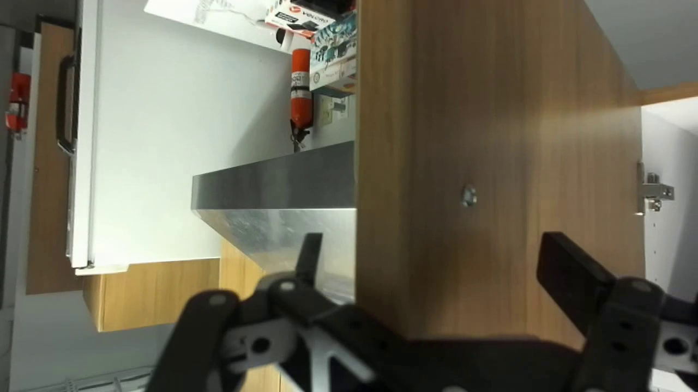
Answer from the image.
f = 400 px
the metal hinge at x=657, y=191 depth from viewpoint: 0.46 meters.
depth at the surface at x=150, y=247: 1.24 meters.
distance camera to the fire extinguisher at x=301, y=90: 1.43 meters.
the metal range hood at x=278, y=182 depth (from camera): 0.55 meters.
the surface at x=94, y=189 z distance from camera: 1.18 meters.
